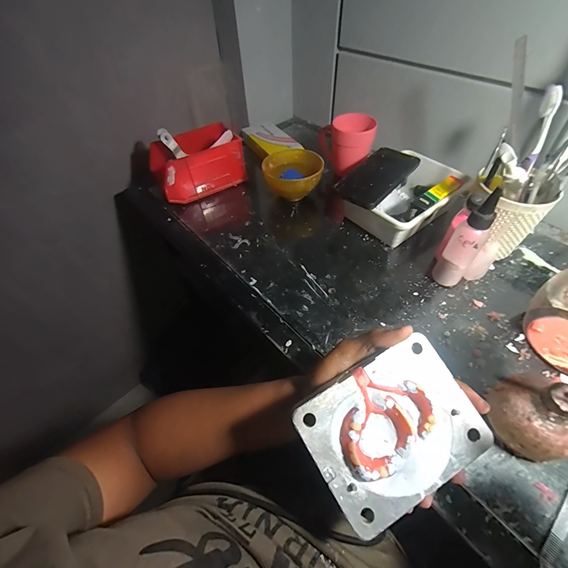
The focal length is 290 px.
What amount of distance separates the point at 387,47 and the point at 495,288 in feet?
1.89

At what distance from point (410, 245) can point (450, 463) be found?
1.139 feet

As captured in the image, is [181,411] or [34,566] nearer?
[34,566]

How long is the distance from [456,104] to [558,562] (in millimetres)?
626

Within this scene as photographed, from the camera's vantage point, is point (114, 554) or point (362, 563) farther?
point (362, 563)

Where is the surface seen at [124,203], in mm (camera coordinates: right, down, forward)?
(-351, -178, 646)

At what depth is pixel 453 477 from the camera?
24.2cm

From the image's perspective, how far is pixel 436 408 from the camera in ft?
0.82

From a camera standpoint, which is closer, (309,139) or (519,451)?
(519,451)

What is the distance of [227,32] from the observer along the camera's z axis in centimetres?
61.0

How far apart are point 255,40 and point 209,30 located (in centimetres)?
10.0

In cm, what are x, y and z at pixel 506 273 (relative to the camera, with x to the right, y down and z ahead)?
(32.9, -1.5, 43.4)

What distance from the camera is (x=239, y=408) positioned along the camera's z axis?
320mm

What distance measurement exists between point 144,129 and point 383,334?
804 millimetres

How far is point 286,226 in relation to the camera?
20.55 inches

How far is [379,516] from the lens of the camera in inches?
8.97

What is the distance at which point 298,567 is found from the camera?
0.24 meters

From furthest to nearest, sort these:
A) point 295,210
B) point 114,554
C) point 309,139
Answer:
point 309,139
point 295,210
point 114,554

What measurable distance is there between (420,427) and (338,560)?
5.27 inches

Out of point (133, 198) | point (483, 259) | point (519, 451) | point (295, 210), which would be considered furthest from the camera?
point (133, 198)

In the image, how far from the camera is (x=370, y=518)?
22.8 cm

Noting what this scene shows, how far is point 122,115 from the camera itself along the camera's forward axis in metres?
0.69

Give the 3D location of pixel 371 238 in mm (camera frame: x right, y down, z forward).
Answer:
(146, -75, 490)
